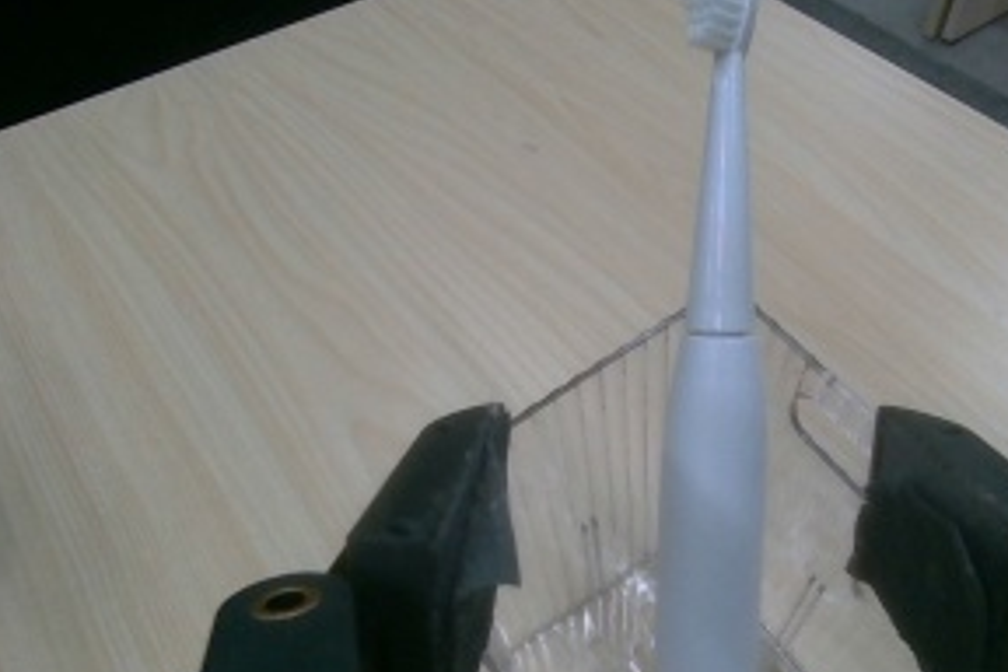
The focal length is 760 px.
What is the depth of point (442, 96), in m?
0.41
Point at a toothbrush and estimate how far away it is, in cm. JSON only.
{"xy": [715, 414], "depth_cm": 16.0}
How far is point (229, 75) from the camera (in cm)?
42.7
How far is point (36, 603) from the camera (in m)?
0.25
